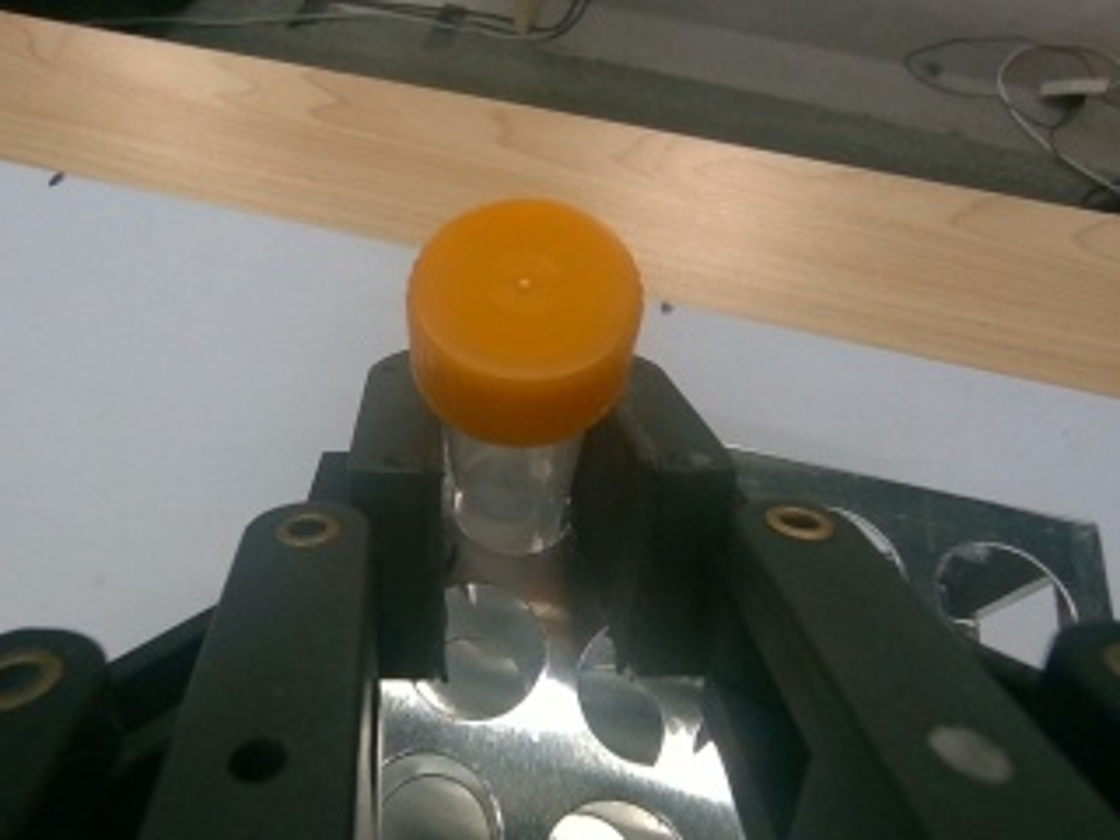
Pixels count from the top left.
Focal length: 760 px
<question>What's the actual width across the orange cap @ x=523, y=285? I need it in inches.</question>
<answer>I'd say 0.7 in.</answer>
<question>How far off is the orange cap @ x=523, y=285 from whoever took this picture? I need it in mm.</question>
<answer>Its depth is about 57 mm.</answer>
